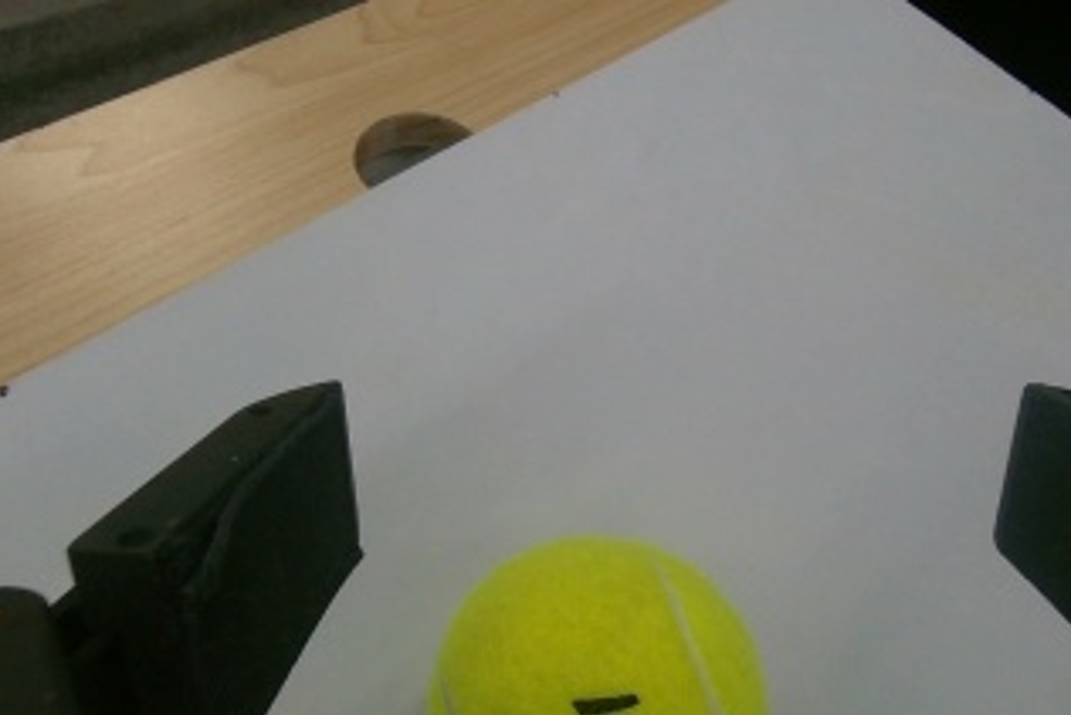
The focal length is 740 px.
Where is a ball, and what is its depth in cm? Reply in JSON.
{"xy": [601, 689], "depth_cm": 11.9}
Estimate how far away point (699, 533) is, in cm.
20.7
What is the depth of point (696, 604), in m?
0.134
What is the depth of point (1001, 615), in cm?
21.3
